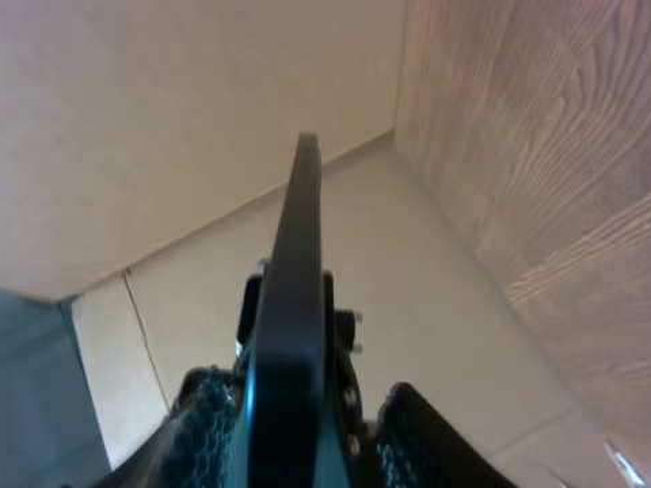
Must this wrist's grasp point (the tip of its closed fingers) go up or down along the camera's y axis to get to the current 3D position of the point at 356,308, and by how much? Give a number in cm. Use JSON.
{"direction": "down", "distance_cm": 9.0}

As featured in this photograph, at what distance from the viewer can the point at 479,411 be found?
2.629 ft

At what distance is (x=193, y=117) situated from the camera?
57.4 centimetres

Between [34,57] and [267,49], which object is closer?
[34,57]

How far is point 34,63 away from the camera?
408 mm

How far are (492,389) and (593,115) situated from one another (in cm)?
55.8

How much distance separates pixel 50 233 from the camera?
24.89 inches

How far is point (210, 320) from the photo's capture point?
0.869 metres

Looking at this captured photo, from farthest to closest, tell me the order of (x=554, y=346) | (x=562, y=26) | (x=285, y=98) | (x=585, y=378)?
1. (x=554, y=346)
2. (x=585, y=378)
3. (x=285, y=98)
4. (x=562, y=26)

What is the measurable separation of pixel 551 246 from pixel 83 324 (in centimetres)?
86.1

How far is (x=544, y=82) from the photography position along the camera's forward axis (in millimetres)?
440

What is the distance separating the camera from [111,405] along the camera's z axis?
0.846m

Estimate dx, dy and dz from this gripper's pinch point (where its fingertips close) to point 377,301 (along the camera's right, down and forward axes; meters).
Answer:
(0.103, 0.077, 0.761)

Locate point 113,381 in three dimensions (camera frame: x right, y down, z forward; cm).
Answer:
(-41.8, 27.1, 85.6)

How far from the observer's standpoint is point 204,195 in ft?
2.461

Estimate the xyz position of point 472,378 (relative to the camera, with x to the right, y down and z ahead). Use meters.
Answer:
(0.271, 0.248, 0.814)

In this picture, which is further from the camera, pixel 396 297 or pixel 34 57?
pixel 396 297

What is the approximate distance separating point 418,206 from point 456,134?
0.242 metres

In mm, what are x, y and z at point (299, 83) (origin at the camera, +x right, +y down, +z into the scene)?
(-38, -228, 623)

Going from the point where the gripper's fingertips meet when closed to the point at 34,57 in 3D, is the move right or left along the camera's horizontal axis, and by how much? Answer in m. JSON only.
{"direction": "left", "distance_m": 0.271}

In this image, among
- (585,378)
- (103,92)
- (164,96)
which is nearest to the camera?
(103,92)

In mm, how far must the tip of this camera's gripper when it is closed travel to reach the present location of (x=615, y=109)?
411

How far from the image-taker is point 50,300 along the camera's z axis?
31.46 inches

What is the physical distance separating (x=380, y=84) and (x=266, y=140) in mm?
210

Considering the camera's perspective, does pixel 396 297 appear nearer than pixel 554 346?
No

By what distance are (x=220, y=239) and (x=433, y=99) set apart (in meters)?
0.486

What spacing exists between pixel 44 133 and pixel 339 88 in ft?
1.336
